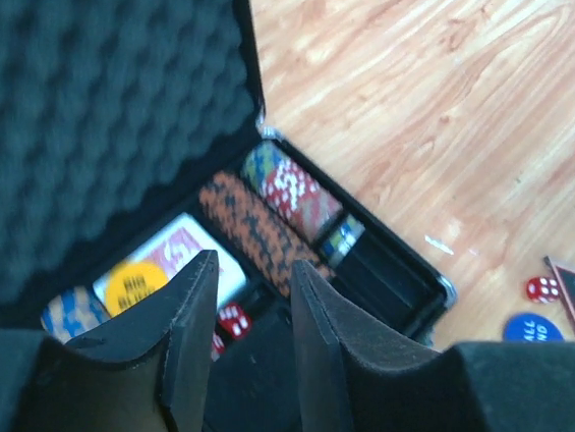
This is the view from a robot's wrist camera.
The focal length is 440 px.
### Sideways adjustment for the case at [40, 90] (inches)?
Something like 5 inches to the left.

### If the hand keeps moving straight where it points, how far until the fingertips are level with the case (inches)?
5 inches or so.

